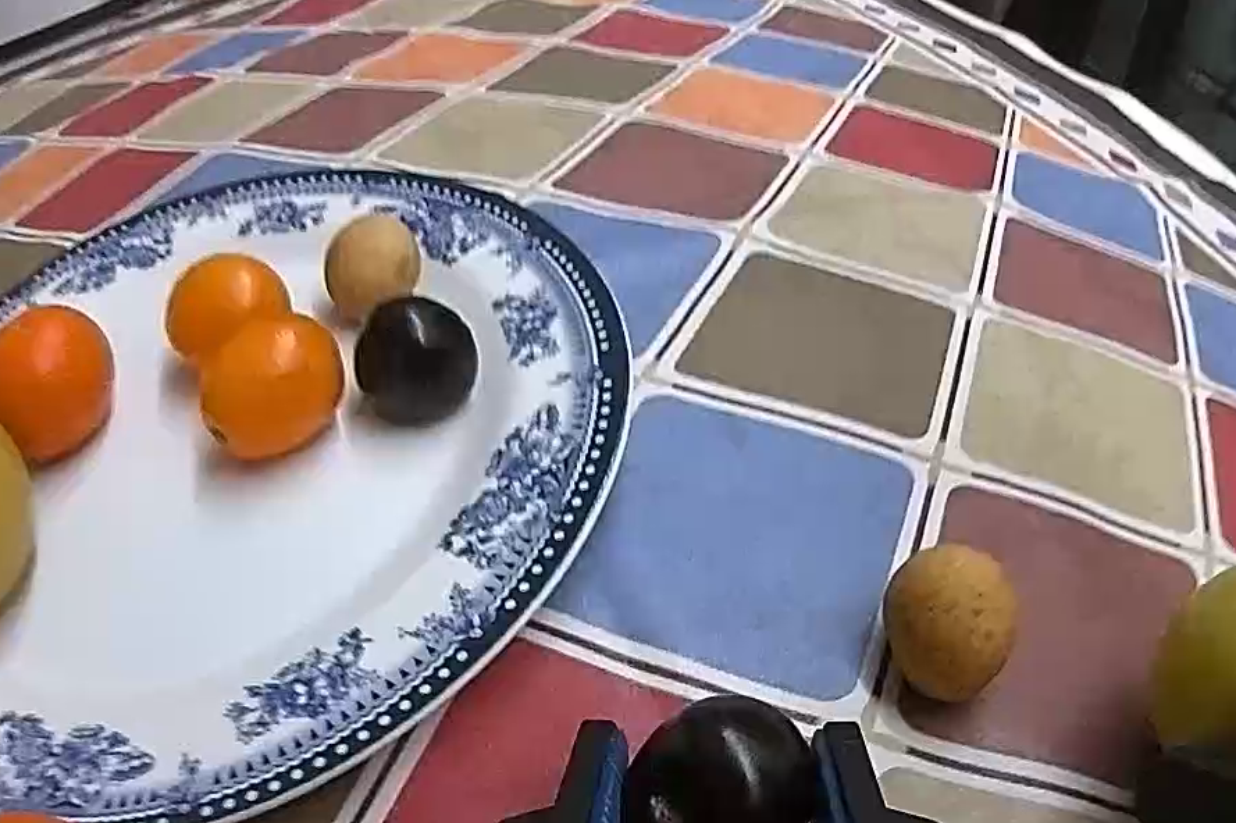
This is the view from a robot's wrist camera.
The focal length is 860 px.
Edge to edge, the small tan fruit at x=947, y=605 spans 2.4 centimeters.
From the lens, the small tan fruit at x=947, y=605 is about 14.5 centimeters away.
